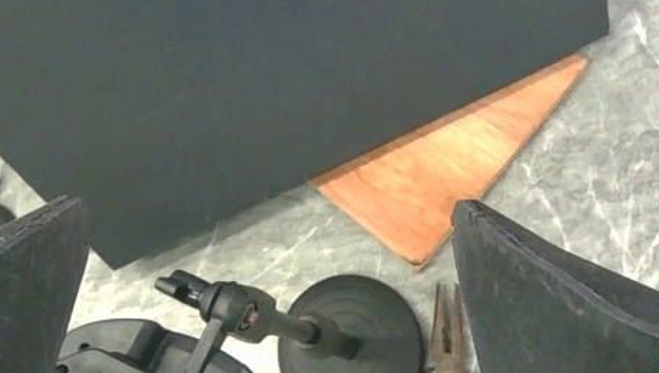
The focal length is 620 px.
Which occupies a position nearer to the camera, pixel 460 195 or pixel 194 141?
pixel 194 141

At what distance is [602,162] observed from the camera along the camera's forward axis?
493 mm

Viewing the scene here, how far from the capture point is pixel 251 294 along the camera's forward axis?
0.773 ft

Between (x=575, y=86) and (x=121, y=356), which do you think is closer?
(x=121, y=356)

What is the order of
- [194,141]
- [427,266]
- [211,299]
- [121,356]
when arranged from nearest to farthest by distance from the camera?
[121,356] → [211,299] → [194,141] → [427,266]

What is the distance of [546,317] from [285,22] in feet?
1.107

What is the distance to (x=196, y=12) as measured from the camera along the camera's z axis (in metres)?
0.379

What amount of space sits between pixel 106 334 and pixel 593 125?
0.419 metres

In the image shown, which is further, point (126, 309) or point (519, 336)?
point (126, 309)

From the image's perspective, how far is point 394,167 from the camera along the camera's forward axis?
0.510 metres

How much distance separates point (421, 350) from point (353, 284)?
0.068m

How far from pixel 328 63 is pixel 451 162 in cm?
13.6

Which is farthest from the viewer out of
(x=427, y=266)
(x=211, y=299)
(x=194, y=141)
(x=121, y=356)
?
(x=427, y=266)

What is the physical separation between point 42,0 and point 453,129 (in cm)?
32.0

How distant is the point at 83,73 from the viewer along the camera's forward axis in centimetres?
38.4

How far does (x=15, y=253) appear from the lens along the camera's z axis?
4.28 inches

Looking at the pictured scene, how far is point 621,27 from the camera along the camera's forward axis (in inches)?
20.62

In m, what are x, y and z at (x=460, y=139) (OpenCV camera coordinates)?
(0.104, -0.038, 0.506)

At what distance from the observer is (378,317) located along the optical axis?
47.4 centimetres

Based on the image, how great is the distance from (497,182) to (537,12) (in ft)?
0.441

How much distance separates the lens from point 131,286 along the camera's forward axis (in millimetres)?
535

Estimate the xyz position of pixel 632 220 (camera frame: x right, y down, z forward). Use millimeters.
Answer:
(223, 24, 477)

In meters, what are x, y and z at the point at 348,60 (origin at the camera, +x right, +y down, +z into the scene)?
(0.013, -0.090, 0.438)
